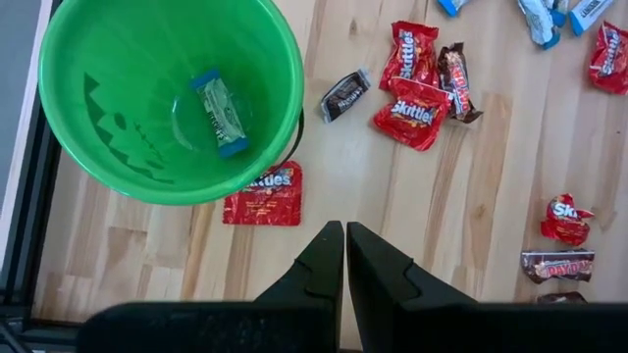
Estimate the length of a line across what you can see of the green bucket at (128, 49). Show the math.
Real size ≈ 16.5 cm
Opposite edges: (42, 102), (301, 102)
Apparent size = 301 - 42 = 259 px
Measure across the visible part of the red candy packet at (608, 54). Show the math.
Real size ≈ 8.5 cm
Opposite edges: (608, 23), (608, 91)
Apparent size = 91 - 23 = 68 px
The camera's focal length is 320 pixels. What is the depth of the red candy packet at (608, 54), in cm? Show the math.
Depth = focal length · real size / apparent size = 320 · 8.5 / 68 = 40.0 cm
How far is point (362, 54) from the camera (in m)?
0.365
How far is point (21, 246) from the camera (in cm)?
30.4
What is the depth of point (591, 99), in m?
0.406
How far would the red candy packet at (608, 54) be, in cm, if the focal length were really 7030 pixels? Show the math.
Depth = focal length · real size / apparent size = 7030 · 8.5 / 68 = 878.8 cm
